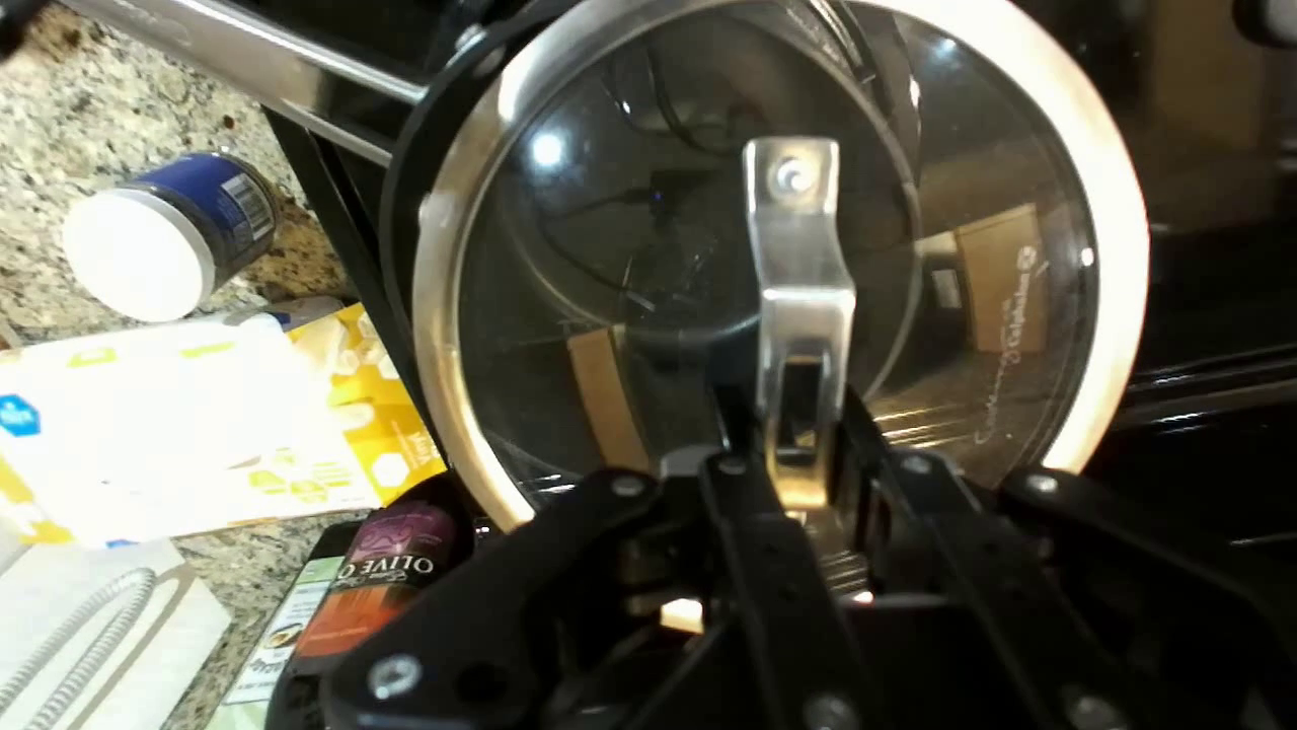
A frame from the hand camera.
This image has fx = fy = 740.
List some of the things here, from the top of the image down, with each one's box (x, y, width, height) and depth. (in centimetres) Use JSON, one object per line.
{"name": "black stove", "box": [240, 0, 1057, 544], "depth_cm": 32.4}
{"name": "black frying pan", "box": [379, 0, 194, 346], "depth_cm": 22.8}
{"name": "blue bottle with white cap", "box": [63, 152, 217, 170], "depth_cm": 35.4}
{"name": "yellow and white package", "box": [0, 305, 444, 240], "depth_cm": 44.0}

